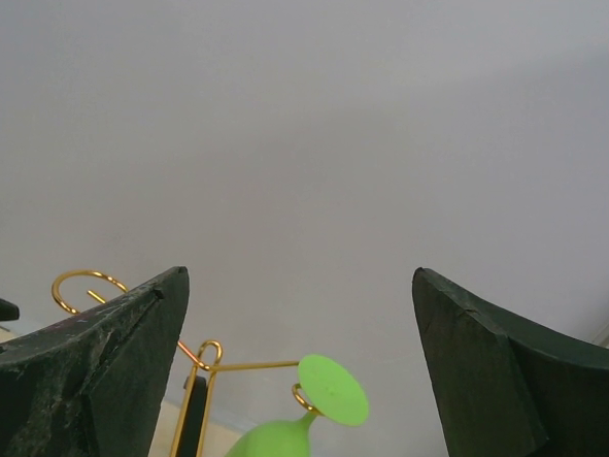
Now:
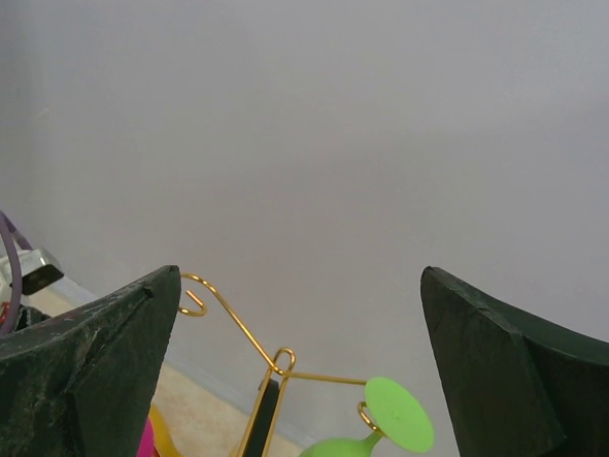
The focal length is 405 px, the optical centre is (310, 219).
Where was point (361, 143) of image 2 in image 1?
[278, 118]
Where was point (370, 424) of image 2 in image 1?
[305, 404]
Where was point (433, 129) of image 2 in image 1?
[350, 102]
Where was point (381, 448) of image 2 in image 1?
[317, 426]
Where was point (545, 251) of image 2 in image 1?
[459, 217]
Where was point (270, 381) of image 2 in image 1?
[196, 378]
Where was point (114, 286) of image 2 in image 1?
[10, 290]
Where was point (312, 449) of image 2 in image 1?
[249, 437]
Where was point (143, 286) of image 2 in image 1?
on the gripper
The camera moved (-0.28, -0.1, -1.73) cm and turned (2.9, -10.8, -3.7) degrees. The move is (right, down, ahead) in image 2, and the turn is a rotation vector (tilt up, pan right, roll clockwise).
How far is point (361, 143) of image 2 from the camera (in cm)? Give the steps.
Match in image 1: (278, 118)
Lens distortion: small
Corrected for the turn = (278, 118) rotated by (-2.9, 10.8, 3.7) degrees = (360, 140)
Disparity in y = 140 - 143 = -3 px, too small to triangulate
Depth ≈ 49.9 cm
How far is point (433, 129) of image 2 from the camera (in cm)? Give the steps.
Match in image 1: (350, 102)
Lens distortion: small
Corrected for the turn = (350, 102) rotated by (-2.9, 10.8, 3.7) degrees = (436, 125)
Disparity in y = 125 - 129 = -4 px, too small to triangulate
Depth ≈ 47.3 cm
